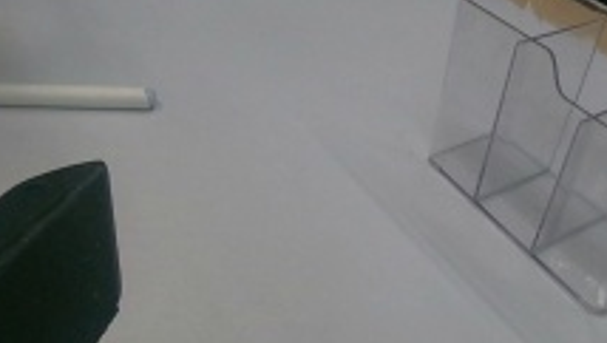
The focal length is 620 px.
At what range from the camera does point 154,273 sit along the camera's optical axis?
277mm

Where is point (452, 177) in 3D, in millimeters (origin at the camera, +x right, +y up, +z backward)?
(82, -3, -336)

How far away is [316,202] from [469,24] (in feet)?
0.38

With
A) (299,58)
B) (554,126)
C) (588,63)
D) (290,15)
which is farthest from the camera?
(290,15)

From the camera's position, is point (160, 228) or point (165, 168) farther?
point (165, 168)

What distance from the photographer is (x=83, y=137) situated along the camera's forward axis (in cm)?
34.9

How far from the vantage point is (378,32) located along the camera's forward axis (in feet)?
1.54

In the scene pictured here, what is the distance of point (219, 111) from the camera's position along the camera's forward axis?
37.5cm

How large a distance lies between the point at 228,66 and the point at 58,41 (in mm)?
119

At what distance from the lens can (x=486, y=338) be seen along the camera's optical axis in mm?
259

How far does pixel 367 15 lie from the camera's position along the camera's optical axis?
49.2 centimetres

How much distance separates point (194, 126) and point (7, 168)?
0.10 metres

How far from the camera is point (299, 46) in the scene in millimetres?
443

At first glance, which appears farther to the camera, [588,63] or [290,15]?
[290,15]

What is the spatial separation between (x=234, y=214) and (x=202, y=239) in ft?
0.07

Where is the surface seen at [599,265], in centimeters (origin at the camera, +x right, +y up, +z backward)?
(13.0, -4.1, -26.5)

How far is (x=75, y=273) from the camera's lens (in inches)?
3.09

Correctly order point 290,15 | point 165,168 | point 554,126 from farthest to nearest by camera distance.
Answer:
1. point 290,15
2. point 165,168
3. point 554,126

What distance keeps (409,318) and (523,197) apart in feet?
0.27

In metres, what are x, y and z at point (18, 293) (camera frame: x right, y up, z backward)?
(-0.030, -0.013, -0.068)

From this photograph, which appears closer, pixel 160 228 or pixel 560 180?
pixel 560 180

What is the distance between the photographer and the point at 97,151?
340 mm

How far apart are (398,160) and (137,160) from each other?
144 millimetres
